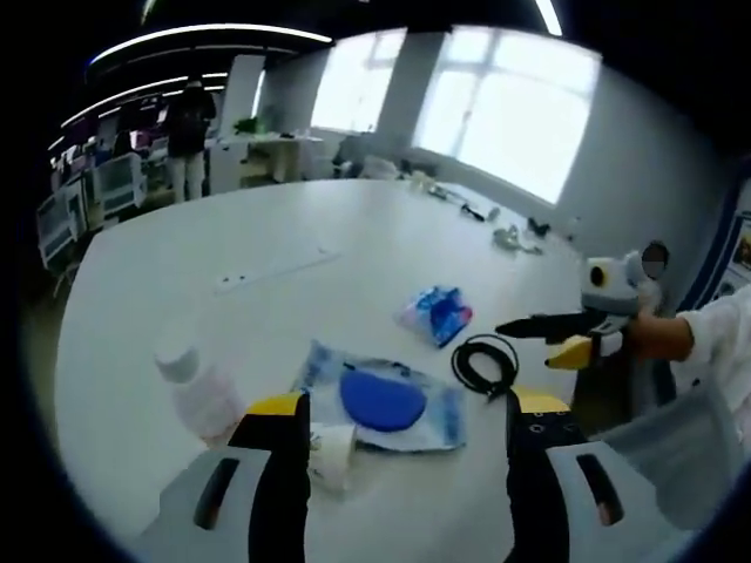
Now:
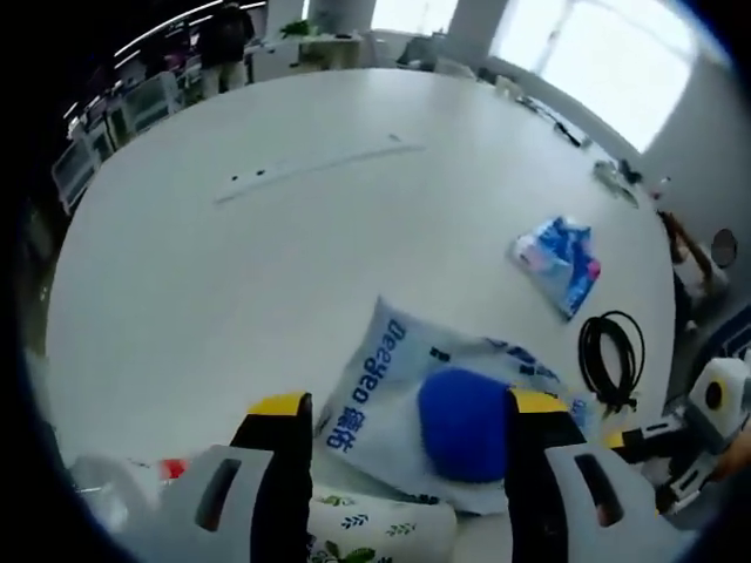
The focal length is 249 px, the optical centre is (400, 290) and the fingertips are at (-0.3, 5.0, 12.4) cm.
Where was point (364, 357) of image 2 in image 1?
[304, 373]
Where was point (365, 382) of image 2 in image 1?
[306, 384]
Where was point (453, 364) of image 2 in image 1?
[357, 371]
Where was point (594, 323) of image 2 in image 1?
[465, 346]
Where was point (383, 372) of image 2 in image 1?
[315, 377]
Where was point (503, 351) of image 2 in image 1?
[388, 364]
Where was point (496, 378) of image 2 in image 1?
[385, 377]
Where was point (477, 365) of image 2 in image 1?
[372, 371]
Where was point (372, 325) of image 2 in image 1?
[309, 356]
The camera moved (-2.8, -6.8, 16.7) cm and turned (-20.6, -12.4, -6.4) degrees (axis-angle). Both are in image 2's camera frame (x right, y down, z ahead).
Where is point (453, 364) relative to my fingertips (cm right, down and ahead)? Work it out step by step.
Same point in image 1: (357, 371)
Lens distortion: small
With the camera's turn undone = (357, 371) rotated by (20.6, 12.4, 6.4) degrees = (409, 276)
Disparity in y = 276 − 364 = -88 px
Pixels from centre = 276 − 290 = -14 px
Depth = (focal length × move down − pixels from centre × move ahead) ÷ disparity = (249 × (-6.8) − (-14) × 16.7) ÷ (-88) = (-1693.2 − (-233.8)) ÷ (-88) = -1459.4 ÷ (-88) = 16.6 cm
Right of the camera ≈ 3.7 cm
Down from the camera ≈ 5.1 cm
From the fingertips = (right, down, depth) − fingertips = (3.7, 5.1, 16.6) − (-0.3, 5.0, 12.4) = (4.0, 0.1, 4.2) cm
Between the fingers? no
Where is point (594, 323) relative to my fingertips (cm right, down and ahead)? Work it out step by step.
Same point in image 1: (465, 346)
Lens distortion: too large to triangulate
Estimated depth ≈ 22.0 cm
Right of the camera ≈ 22.3 cm
Down from the camera ≈ 3.7 cm
From the fingertips = (right, down, depth) − fingertips = (22.3, 3.7, 22.0) − (-0.3, 5.0, 12.4) = (22.6, -1.3, 9.6) cm
Between the fingers? no
